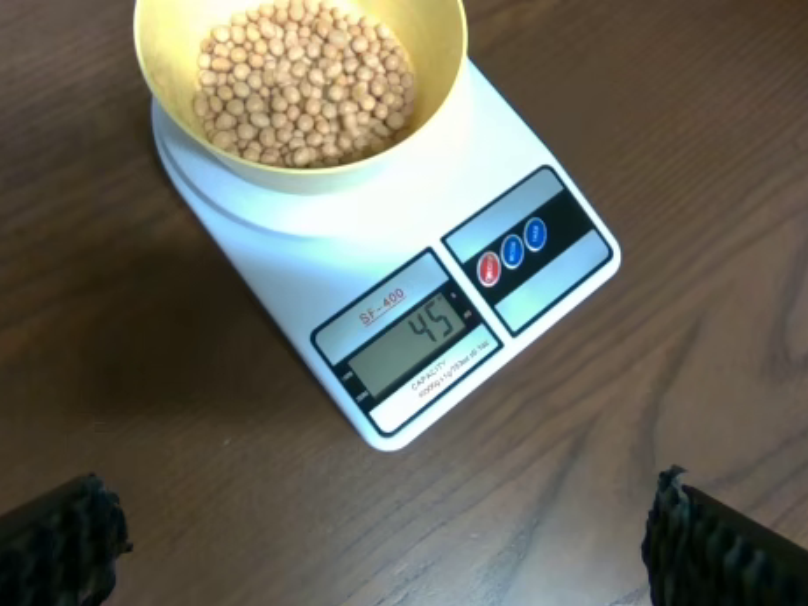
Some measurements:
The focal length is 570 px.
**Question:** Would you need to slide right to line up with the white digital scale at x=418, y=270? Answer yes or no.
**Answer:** yes

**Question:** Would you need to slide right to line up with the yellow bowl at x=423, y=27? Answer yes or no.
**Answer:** yes

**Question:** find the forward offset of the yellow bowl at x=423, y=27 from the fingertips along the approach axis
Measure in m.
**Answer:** approximately 0.186 metres

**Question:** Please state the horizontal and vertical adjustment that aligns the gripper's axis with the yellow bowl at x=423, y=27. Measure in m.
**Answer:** right 0.013 metres; up 0.077 metres

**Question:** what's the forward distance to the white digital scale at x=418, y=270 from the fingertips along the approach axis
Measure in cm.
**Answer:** approximately 16.1 centimetres

